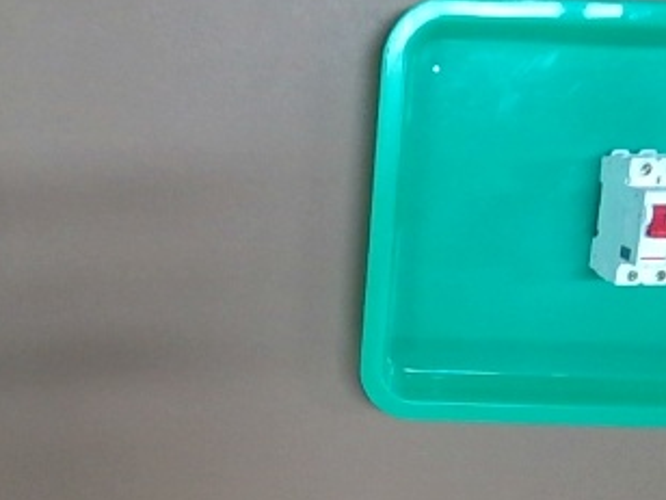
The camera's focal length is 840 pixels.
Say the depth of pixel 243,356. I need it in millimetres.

Around 568 millimetres.

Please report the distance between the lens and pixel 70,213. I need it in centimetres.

The depth is 53.6 centimetres.

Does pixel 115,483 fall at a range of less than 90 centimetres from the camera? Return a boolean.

true

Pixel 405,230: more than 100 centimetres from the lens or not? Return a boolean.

false

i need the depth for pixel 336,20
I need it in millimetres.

Around 531 millimetres.

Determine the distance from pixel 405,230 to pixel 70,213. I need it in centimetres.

They're about 21.9 centimetres apart.

